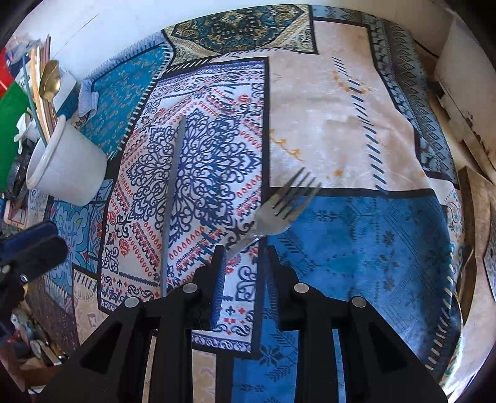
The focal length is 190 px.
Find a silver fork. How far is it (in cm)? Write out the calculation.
Pixel: (274, 217)
Edges: (260, 207), (283, 231)
Size in the image = sqrt((283 - 260)**2 + (231 - 207)**2) = 33 px
True size ~ 2.6 cm
Depth = focal length * true size / size in the image = 190 * 2.6 / 33 = 15.0 cm
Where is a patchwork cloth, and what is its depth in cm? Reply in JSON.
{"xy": [336, 80], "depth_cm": 17.3}
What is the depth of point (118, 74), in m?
0.281
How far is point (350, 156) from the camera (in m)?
0.146
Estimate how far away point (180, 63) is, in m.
0.241
